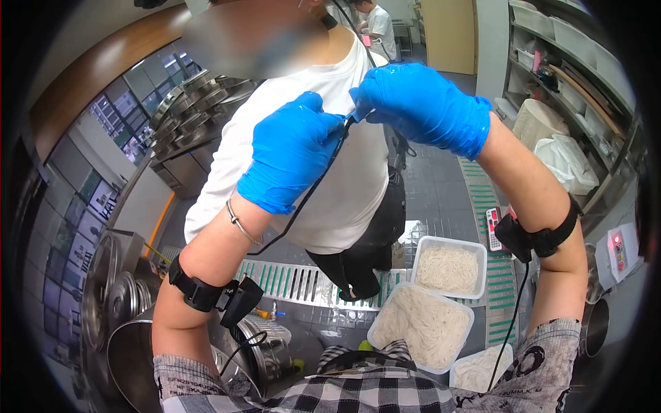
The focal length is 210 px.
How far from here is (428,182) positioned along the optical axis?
1.721 meters

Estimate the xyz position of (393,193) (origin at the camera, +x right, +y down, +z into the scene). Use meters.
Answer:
(0.158, -0.036, 0.517)

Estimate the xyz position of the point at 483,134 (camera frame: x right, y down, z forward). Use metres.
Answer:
(0.123, -0.058, 0.130)

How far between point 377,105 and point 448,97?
0.060m

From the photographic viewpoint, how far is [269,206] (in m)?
0.183

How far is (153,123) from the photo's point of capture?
126.4 centimetres

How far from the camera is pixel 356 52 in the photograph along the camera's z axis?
27.3 cm

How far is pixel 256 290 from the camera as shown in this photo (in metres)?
0.224

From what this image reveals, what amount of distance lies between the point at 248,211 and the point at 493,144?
221mm

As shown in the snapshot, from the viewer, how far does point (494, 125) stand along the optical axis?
0.422 ft

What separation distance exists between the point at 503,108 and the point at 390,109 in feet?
7.086

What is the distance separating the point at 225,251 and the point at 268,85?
0.213 meters

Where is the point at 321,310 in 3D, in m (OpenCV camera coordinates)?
(-0.061, 0.704, 1.329)

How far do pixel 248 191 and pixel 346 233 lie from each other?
319mm

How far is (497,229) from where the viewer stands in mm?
203

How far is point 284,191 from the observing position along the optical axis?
0.595 ft

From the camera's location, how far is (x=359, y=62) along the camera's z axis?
0.900ft
